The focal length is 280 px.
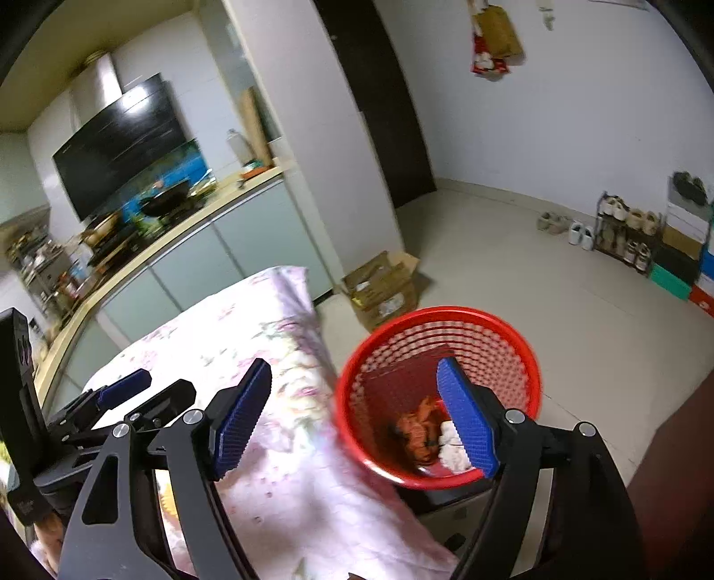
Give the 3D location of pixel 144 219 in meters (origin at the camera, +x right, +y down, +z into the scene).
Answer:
(-1.313, -0.457, 1.302)

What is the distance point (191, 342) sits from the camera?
412 millimetres

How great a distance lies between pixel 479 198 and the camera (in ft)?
6.329

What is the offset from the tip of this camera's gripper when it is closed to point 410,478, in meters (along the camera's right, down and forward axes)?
(0.045, 0.115, 0.055)

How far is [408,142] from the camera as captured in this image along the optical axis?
201.7cm

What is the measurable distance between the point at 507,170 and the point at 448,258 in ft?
2.930

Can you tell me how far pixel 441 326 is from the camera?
325 millimetres

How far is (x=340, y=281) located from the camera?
127.7cm

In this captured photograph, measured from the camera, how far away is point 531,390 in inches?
8.10

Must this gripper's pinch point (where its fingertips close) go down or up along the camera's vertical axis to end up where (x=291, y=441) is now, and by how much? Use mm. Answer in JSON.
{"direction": "down", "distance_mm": 100}

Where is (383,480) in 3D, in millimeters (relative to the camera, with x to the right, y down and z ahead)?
(28, 180, 219)

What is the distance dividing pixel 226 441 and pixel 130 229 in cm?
167.7

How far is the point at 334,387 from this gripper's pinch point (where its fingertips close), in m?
0.195

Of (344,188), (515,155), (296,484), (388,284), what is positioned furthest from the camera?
(515,155)

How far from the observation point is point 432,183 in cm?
230.1

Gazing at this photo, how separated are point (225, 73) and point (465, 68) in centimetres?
152.9

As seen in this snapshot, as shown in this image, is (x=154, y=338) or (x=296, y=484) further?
(x=154, y=338)

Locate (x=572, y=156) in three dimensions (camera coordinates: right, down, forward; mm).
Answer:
(1294, -808, 1090)

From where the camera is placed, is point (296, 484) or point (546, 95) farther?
point (546, 95)

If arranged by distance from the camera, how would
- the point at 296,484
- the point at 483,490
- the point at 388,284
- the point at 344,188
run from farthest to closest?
the point at 388,284, the point at 344,188, the point at 483,490, the point at 296,484

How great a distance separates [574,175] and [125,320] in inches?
102.92

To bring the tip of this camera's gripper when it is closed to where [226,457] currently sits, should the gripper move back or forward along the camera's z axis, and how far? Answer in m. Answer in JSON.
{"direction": "back", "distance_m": 0.063}

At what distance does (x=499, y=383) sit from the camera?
0.291 meters

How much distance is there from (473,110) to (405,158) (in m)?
0.727

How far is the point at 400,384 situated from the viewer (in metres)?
0.364

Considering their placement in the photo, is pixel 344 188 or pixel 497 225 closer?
pixel 344 188

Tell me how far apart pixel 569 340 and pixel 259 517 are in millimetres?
1148
